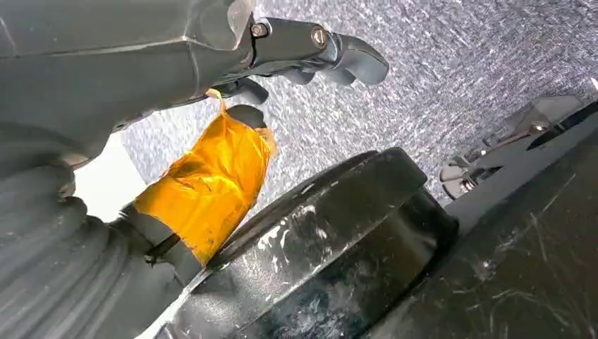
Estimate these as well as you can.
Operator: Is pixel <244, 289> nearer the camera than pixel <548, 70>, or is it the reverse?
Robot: That would be pixel <244, 289>.
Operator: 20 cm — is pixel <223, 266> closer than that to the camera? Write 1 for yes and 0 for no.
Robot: 1
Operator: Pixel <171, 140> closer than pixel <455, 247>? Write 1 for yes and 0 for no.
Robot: 0
